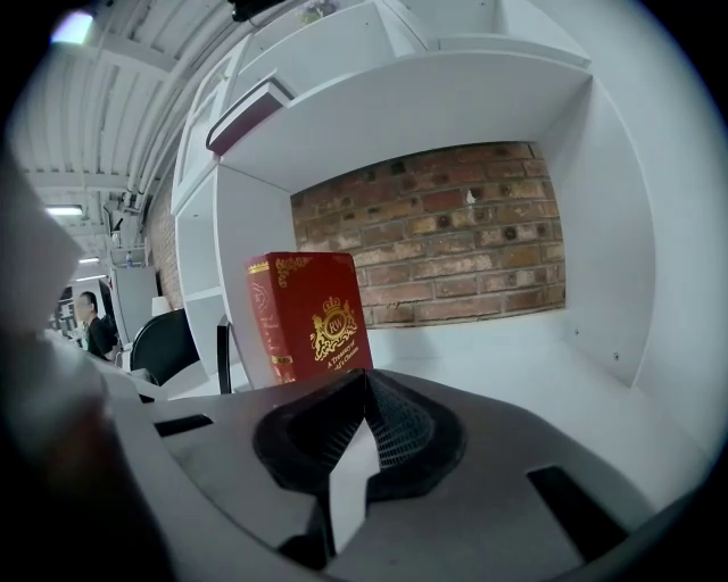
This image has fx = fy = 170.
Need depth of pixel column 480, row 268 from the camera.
40.2 centimeters.
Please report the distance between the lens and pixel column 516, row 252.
36.3 centimeters.
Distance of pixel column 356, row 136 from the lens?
27.6 centimeters.
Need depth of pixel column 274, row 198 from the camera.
39.4 centimeters.
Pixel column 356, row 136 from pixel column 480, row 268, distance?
42.5 centimeters.
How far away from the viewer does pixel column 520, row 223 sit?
34.8 centimeters.
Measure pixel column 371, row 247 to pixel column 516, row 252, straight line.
40.3 centimeters.
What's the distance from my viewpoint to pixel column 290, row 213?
45.1 centimeters.
